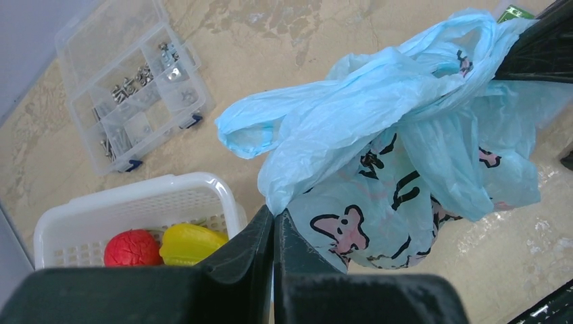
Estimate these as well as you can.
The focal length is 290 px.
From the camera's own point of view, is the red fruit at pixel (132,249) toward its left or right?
Left
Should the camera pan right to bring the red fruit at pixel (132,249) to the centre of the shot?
No
